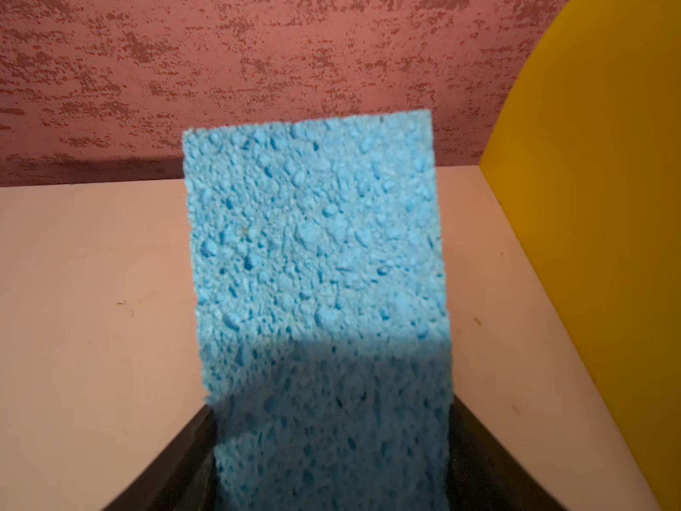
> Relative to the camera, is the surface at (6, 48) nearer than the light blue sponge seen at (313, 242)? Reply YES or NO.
NO
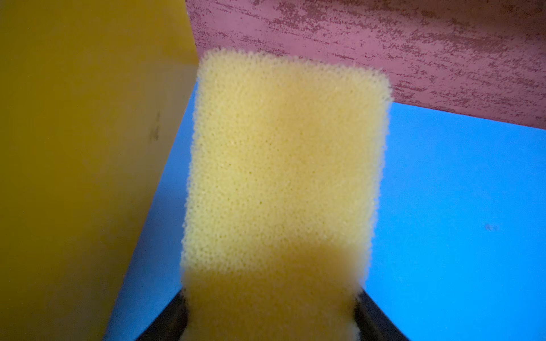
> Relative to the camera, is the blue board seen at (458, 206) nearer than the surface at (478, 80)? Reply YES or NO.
YES
